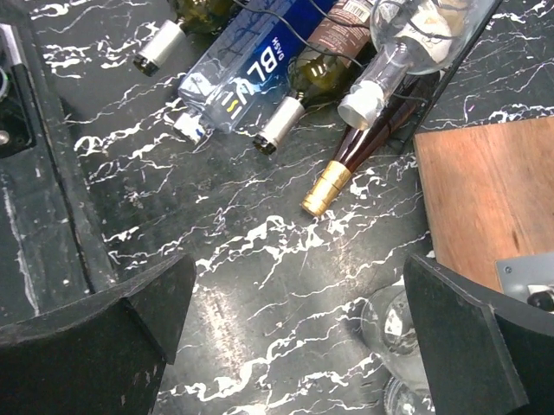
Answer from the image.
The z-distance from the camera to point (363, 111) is 31.0 centimetres.
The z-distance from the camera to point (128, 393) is 9.5 centimetres.
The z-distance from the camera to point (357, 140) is 42.5 centimetres.
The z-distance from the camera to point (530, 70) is 48.3 centimetres.
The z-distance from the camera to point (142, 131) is 51.1 centimetres.
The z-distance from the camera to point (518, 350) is 6.7 centimetres.
